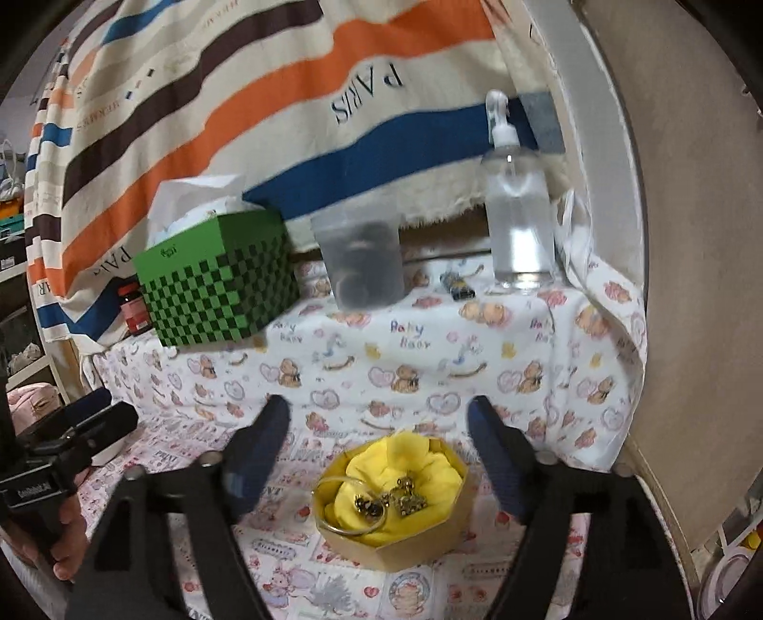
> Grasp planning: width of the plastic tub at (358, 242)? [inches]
3.1 inches
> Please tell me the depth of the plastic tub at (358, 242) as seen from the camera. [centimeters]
27.1 centimeters
